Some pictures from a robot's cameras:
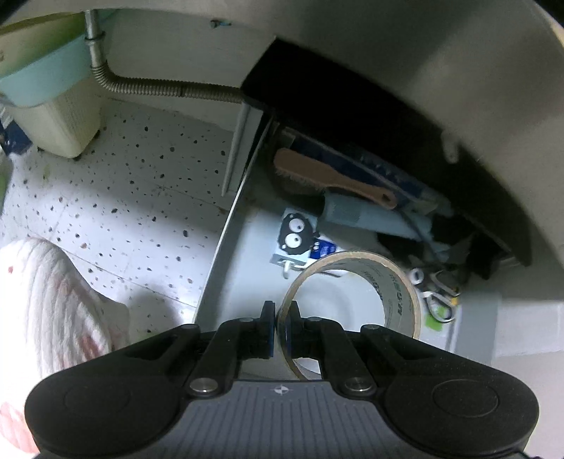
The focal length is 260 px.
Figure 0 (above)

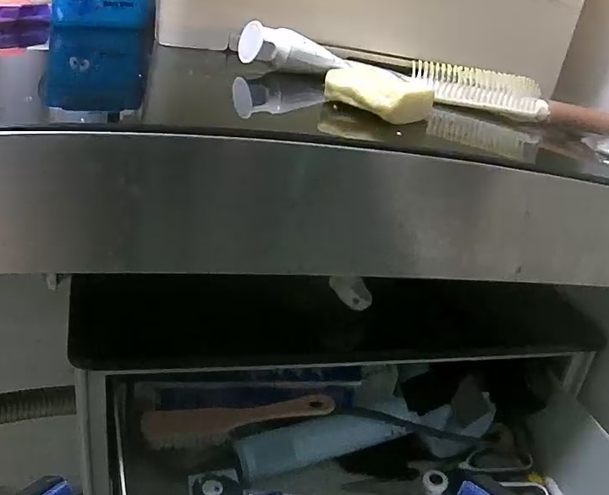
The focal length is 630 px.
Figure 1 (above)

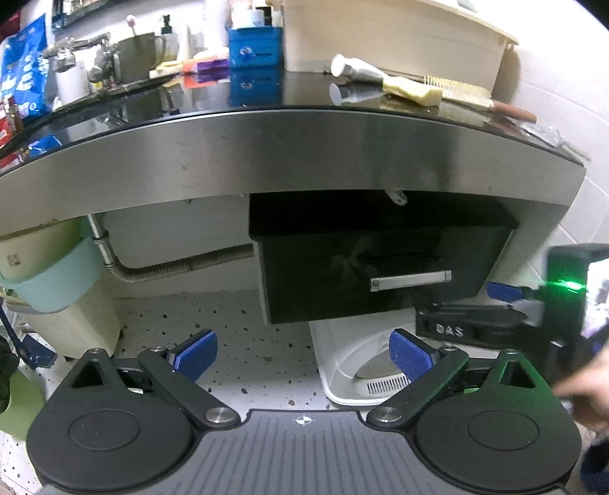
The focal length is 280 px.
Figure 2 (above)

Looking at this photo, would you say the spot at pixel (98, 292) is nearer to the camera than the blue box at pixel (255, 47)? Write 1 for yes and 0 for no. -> 0
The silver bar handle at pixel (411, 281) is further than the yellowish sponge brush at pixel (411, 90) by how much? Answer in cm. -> 19.6 cm
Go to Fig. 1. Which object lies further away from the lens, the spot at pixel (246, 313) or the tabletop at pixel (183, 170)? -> the spot at pixel (246, 313)
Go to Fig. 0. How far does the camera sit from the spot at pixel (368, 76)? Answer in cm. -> 7.6 cm
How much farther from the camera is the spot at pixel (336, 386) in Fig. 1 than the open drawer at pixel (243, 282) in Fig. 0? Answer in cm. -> 18.3 cm
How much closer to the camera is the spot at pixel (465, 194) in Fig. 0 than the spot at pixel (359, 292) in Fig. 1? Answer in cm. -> 24.9 cm
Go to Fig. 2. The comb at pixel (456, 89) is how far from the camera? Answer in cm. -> 28.6 cm
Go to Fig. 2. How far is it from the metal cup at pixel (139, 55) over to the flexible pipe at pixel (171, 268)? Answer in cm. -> 52.1 cm
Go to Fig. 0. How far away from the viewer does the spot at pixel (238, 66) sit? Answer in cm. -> 53.7 cm
